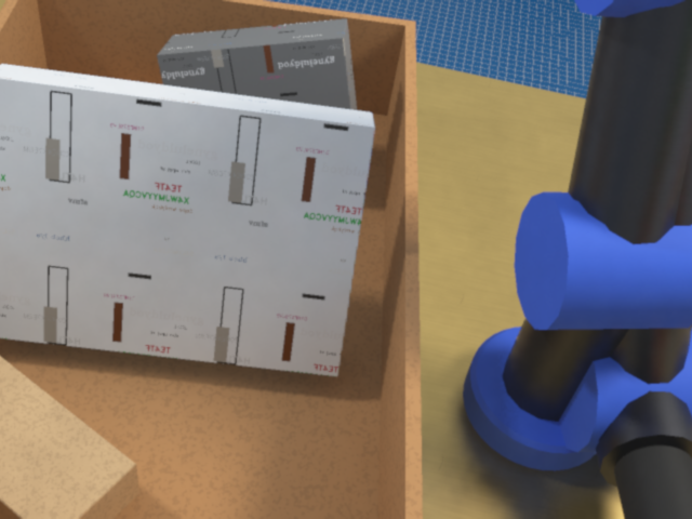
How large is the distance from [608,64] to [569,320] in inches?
6.49

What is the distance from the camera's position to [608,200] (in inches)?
21.74

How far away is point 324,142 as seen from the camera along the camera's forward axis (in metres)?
0.631

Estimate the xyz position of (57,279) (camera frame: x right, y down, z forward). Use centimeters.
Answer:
(-22.2, 1.5, 66.7)

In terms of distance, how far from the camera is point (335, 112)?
65.5cm

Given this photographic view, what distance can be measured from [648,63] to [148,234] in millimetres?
370

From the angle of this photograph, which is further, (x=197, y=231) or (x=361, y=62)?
(x=361, y=62)

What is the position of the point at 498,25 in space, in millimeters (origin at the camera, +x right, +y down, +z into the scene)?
(416, -637, 2365)

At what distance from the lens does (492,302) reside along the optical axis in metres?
0.812

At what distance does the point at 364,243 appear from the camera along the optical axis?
83.8cm

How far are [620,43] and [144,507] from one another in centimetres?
45.1

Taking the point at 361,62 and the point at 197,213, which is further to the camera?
the point at 361,62

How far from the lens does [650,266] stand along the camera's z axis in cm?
55.8

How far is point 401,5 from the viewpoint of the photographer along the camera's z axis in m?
2.370

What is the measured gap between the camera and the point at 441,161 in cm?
94.0

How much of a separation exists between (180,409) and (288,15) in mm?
427

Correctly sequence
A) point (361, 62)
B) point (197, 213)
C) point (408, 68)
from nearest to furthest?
point (197, 213)
point (408, 68)
point (361, 62)
